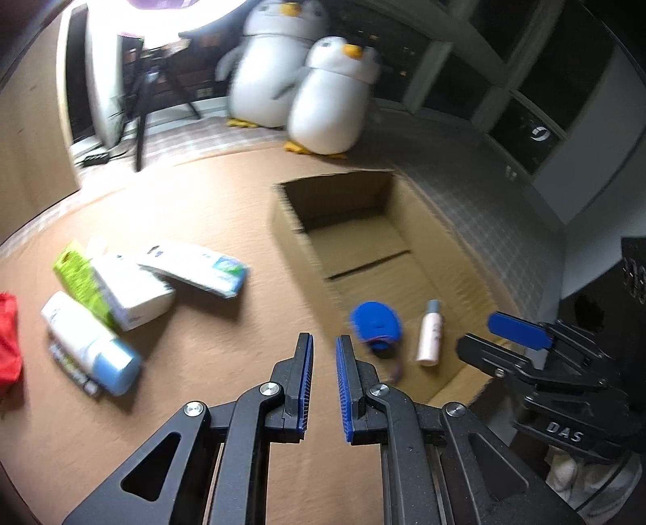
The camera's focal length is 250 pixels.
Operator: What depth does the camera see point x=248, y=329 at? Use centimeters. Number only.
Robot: 21.4
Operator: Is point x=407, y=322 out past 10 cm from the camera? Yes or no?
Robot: yes
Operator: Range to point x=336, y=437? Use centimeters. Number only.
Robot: 18.3
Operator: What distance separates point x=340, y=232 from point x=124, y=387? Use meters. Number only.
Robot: 0.282
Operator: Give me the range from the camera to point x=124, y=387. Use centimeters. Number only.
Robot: 13.8
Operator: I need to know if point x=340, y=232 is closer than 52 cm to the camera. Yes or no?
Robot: yes
